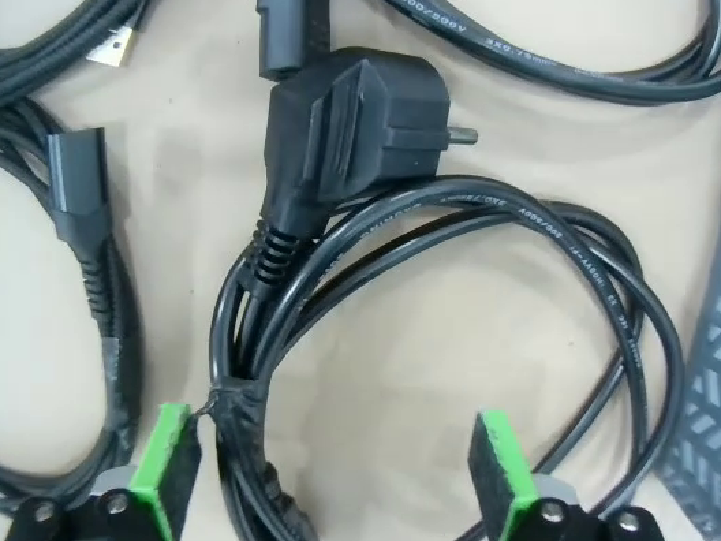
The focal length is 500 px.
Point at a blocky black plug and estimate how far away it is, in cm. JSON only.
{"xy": [357, 123], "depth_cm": 10.4}
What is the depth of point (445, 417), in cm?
17.1
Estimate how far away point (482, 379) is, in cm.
16.9
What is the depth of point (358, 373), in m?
0.16
